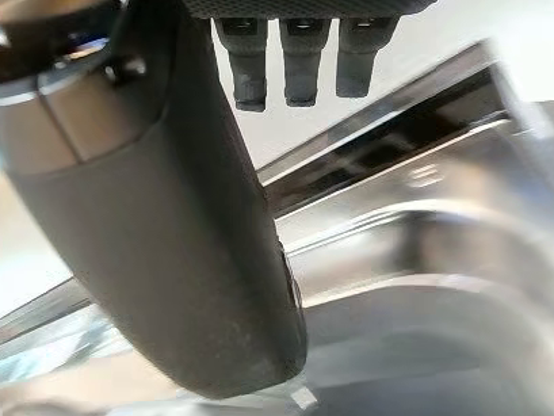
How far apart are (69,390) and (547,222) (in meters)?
0.365

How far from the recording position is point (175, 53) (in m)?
0.053

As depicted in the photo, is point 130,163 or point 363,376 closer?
point 130,163

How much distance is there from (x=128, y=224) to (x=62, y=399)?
376 millimetres

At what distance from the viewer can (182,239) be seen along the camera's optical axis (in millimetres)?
64

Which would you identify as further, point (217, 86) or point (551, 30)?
point (551, 30)

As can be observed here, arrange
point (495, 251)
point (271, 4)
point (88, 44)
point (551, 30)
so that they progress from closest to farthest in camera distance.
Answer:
point (88, 44)
point (271, 4)
point (495, 251)
point (551, 30)

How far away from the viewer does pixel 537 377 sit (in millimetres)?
176

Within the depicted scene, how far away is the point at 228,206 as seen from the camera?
0.067 m

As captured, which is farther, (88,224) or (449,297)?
(449,297)

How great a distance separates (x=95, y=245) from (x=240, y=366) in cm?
4.4

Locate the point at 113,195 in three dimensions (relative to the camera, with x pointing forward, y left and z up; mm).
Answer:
(57, 23, 2)

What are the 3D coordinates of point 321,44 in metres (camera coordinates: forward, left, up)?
(0.136, -0.015, 0.056)

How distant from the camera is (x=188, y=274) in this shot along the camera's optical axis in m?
0.070

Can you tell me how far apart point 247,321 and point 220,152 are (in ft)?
0.120

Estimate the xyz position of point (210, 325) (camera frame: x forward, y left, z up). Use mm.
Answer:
(80, 13, -22)

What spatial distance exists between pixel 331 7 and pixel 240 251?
4.8cm

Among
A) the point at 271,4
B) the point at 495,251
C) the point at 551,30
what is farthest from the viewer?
the point at 551,30

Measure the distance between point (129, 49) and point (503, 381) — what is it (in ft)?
0.580

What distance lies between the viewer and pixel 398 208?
170 mm

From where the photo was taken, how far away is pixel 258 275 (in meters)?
0.079

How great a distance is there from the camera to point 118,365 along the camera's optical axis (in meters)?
0.289

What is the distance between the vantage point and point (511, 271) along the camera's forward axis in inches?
5.97
